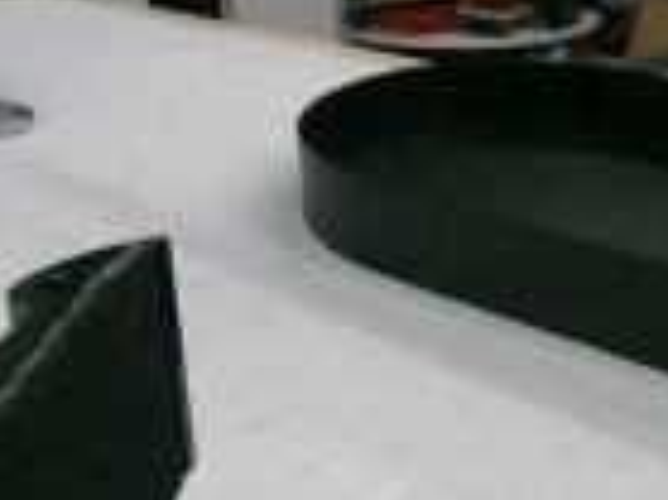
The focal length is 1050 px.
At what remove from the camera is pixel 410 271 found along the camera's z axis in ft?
1.00

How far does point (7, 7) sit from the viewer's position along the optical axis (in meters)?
0.72

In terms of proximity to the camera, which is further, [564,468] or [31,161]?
[31,161]

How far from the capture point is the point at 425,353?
0.27 m

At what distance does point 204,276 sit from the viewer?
12.63 inches

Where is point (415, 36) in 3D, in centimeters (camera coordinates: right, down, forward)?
(24.4, -61.5, 301.3)

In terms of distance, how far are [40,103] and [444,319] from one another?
0.919ft

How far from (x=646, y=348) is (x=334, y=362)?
0.259 feet

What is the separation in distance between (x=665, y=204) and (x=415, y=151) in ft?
0.34

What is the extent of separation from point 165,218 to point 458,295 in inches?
4.63

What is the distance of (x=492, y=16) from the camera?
301.8 centimetres

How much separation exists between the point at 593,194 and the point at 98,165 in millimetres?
188

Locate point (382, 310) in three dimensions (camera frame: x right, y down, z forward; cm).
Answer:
(1.5, 1.7, 29.5)

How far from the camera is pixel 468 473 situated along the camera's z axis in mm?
222

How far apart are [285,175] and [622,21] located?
2.99 meters

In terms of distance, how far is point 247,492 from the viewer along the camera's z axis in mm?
222

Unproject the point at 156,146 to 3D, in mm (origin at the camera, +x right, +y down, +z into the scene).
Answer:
(-68, -41, 436)

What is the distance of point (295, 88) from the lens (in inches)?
20.30

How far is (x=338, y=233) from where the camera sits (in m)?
0.32
